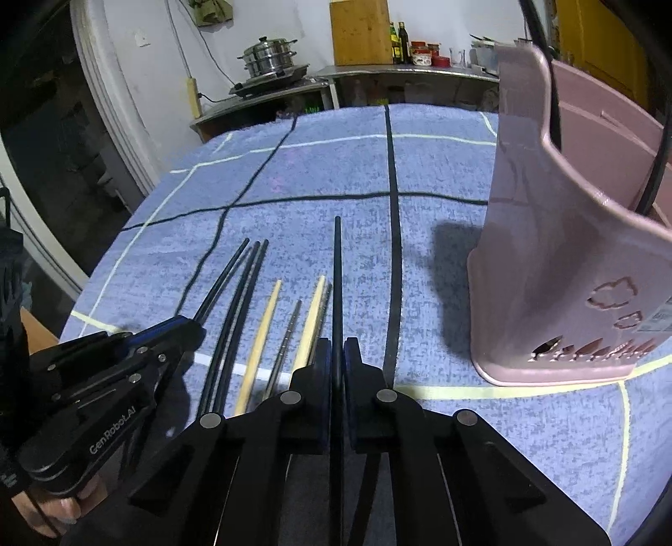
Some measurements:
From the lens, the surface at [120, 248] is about 27 cm away.
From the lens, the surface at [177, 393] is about 14 cm away.
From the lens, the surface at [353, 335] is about 14 cm away.
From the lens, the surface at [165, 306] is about 18 cm away.
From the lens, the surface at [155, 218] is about 29 cm away.
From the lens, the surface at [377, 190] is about 22 cm away.
